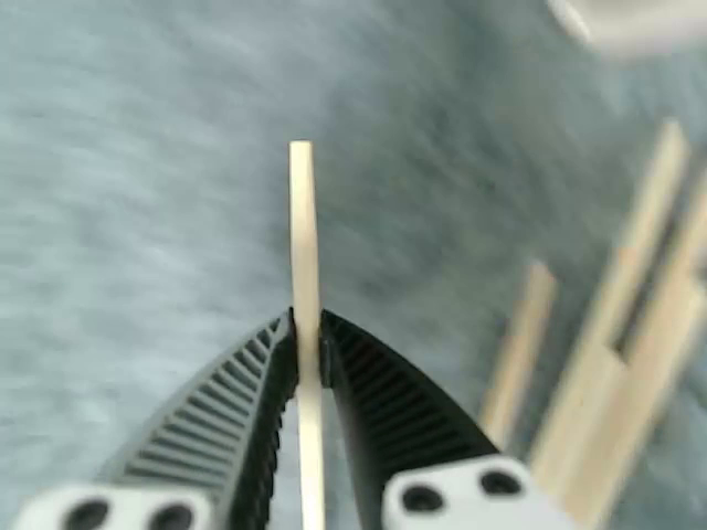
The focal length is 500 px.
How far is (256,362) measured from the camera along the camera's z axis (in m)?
0.108

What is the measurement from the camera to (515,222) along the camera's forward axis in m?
0.130

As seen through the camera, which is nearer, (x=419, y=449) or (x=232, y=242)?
(x=419, y=449)

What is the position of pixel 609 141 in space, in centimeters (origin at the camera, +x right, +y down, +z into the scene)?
(6.4, -3.2, 12.4)

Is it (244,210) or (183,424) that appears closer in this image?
(183,424)

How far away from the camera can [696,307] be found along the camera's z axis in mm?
130

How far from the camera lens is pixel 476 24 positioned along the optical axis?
0.123 m

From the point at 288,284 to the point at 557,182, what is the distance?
76 mm

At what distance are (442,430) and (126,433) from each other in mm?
108

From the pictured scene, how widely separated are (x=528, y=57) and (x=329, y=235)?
6.7cm

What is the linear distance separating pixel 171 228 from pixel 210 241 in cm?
1.2

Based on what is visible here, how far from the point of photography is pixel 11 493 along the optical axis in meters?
0.159

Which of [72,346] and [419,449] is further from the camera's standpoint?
[72,346]

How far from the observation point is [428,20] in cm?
12.4

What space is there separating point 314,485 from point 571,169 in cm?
11.1

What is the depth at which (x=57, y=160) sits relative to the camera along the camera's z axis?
0.471ft

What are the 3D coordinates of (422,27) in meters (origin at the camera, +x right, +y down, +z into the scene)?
(0.017, -0.061, 0.125)

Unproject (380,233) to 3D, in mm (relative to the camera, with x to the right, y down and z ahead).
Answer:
(8, -10, 135)

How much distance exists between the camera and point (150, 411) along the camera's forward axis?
0.151m

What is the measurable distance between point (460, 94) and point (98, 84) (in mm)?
99

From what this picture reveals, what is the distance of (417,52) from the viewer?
4.96 inches
